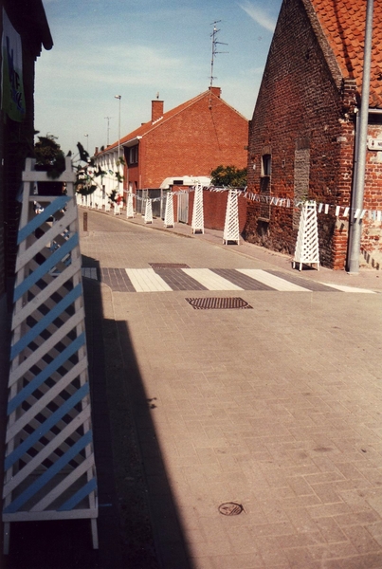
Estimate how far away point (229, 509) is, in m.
3.885
